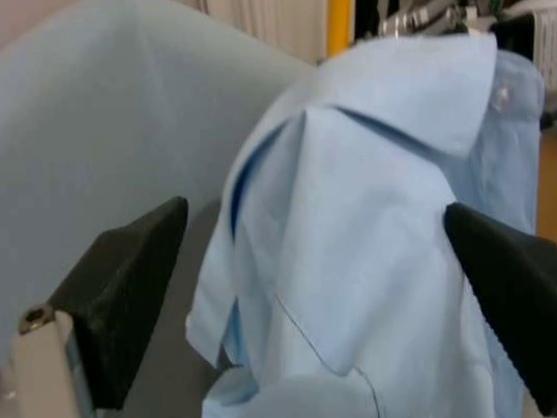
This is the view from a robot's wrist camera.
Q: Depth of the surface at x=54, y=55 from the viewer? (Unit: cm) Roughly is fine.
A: 50
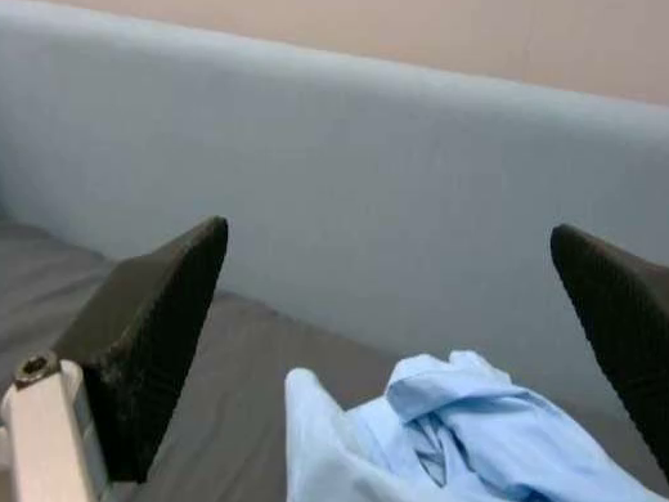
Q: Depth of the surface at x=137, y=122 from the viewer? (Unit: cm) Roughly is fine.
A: 84
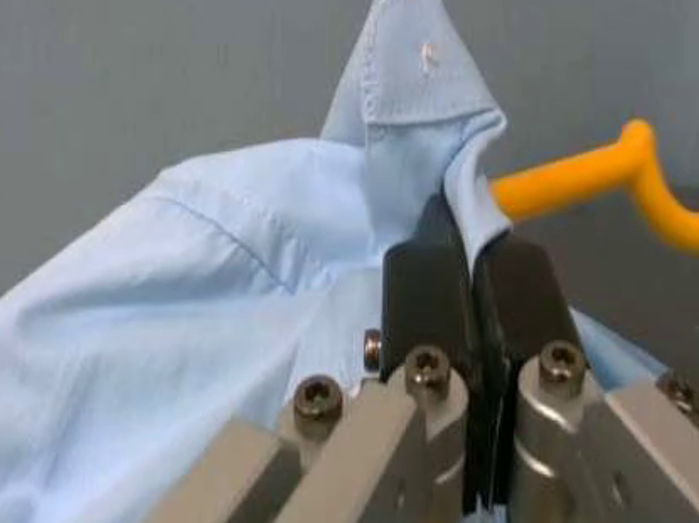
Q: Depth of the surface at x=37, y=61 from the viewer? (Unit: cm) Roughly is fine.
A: 50
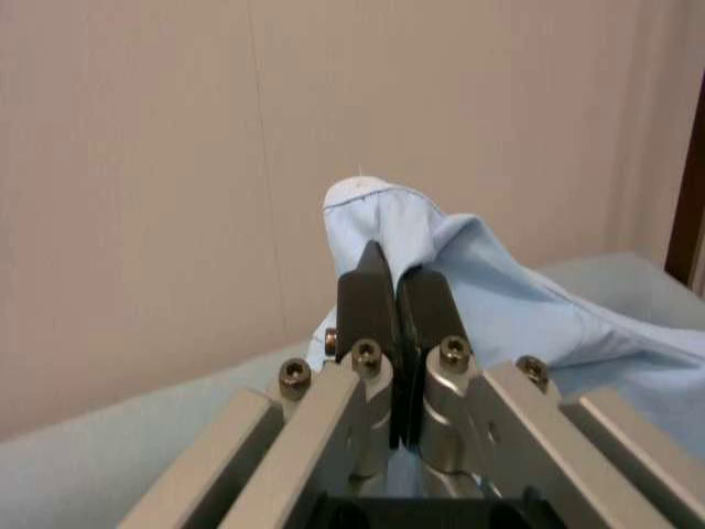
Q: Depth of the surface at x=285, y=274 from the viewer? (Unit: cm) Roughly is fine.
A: 52
